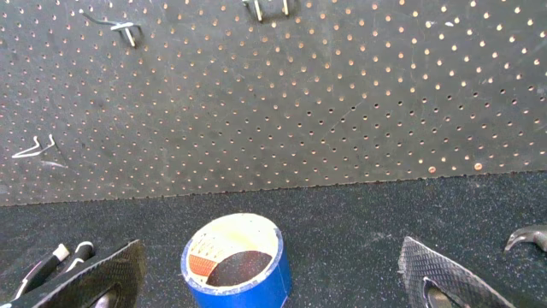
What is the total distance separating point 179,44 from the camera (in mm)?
318

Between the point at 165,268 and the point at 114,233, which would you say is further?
the point at 114,233

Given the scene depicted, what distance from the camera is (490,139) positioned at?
0.315m

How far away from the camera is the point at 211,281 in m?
0.275

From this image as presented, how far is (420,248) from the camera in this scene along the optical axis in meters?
0.088

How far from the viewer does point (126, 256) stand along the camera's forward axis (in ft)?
0.283

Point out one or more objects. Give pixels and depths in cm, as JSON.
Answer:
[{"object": "tape roll", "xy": [235, 262], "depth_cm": 28.9}]

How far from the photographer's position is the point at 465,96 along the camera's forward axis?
298 mm

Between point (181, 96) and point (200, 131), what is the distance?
0.049 m

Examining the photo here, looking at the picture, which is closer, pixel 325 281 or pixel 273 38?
pixel 325 281

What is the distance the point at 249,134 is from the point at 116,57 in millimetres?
185

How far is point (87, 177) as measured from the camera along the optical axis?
0.433 m

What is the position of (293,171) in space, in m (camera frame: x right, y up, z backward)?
(0.029, -0.020, -0.371)

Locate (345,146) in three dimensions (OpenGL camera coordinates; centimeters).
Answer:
(9.1, 1.2, -34.5)

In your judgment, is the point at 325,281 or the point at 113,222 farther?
the point at 113,222

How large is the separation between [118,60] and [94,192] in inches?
8.92

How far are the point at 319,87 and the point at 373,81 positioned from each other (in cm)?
5.8

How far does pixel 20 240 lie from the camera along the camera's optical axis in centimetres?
39.3
